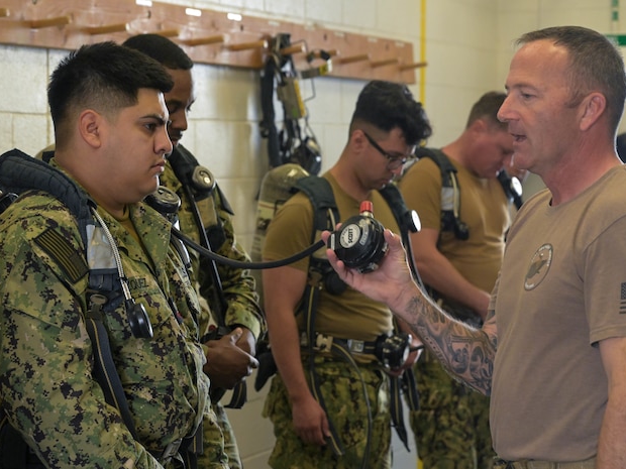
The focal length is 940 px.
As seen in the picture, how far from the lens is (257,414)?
4.26 meters

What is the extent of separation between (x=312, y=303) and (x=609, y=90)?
144 cm

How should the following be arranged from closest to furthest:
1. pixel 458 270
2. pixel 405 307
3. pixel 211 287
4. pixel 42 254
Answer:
1. pixel 42 254
2. pixel 405 307
3. pixel 211 287
4. pixel 458 270

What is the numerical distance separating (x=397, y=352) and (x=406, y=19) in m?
2.67

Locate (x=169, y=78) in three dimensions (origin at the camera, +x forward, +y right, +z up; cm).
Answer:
(222, -34, 37)

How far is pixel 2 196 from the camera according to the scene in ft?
6.84

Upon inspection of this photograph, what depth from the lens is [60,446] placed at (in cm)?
182

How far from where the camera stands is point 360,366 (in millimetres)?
3238

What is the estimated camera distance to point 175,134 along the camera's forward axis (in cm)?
269

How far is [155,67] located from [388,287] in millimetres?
747

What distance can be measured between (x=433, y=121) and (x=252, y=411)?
88.3 inches

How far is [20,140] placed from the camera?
3.17 m

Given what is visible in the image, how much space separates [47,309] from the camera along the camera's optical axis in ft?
6.01

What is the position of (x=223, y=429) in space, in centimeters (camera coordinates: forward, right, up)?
(271, -26, -56)

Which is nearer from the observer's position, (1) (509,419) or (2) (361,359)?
(1) (509,419)

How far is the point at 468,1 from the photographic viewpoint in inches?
233

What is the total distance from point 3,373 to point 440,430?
2296 millimetres

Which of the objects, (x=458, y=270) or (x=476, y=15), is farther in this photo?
(x=476, y=15)

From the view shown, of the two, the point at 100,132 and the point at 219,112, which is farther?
the point at 219,112

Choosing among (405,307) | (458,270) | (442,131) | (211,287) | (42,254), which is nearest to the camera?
(42,254)

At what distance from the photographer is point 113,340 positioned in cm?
194

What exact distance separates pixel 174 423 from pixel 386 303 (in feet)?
1.87

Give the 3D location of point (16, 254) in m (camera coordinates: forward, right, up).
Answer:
(1.85, -0.58, -0.04)
